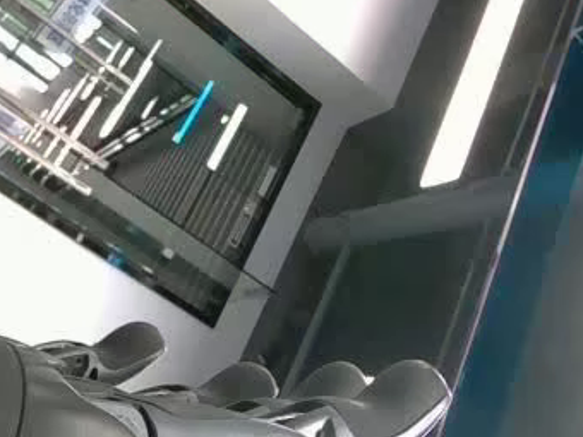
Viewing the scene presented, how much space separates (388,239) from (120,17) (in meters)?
1.670

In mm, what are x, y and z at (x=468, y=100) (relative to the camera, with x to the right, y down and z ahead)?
(681, -459, 2871)

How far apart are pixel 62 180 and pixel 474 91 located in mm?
1745

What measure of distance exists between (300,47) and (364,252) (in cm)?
104.1

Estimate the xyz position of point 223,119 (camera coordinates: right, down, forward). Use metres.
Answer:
(-0.348, -0.507, 3.722)

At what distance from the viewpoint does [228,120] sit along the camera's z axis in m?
3.728

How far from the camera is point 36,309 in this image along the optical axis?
2939mm

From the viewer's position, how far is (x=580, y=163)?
90.53 inches

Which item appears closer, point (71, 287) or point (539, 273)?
point (539, 273)

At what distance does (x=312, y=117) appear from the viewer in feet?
12.565

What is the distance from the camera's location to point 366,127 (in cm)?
370.0

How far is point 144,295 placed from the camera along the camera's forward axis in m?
3.210

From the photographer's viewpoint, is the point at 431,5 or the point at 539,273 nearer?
the point at 539,273

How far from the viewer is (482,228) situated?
9.028 ft

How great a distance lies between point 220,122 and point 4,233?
49.38 inches

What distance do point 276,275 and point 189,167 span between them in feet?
2.210

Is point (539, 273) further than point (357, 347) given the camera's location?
No

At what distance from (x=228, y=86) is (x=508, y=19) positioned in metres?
1.429

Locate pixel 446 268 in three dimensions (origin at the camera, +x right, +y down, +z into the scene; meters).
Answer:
(0.576, 0.184, 2.794)

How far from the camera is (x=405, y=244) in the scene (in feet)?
9.986

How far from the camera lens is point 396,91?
11.870 ft
